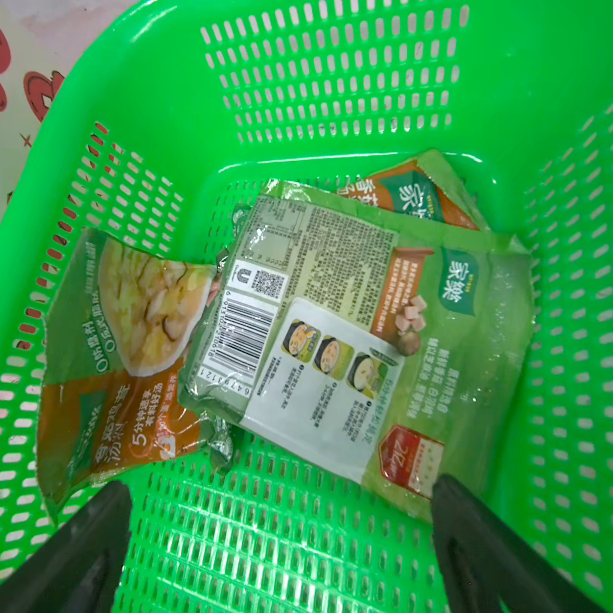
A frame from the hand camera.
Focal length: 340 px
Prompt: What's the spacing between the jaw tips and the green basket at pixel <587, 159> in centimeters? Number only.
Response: 15.9

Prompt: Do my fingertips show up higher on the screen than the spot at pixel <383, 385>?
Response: no

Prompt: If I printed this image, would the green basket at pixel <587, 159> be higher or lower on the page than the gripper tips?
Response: higher

